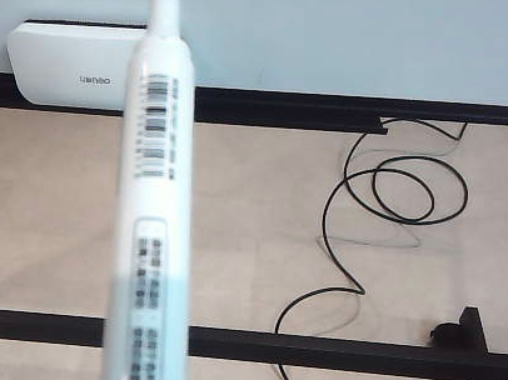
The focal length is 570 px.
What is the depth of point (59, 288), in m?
1.20
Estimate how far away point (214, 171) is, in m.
1.43
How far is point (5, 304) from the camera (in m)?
1.17
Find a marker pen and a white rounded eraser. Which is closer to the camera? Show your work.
Marker pen: pixel (150, 218), depth ~ 10.5 cm
White rounded eraser: pixel (78, 65), depth ~ 41.3 cm
Depths: 10.5 < 41.3
Closer to the camera: marker pen
